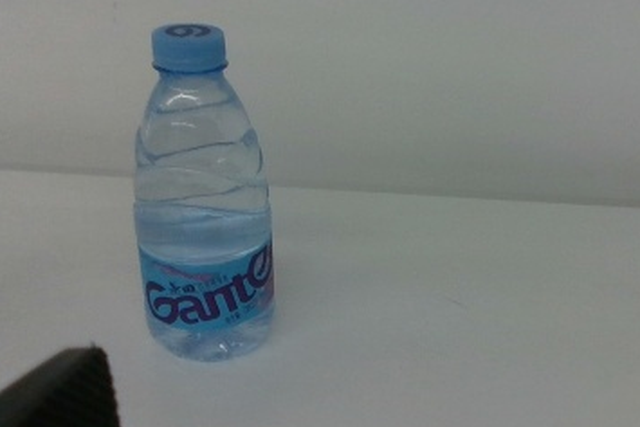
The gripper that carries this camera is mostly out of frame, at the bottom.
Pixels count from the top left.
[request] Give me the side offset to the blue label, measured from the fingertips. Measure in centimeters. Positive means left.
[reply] 10.4
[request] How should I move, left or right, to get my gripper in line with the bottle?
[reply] left
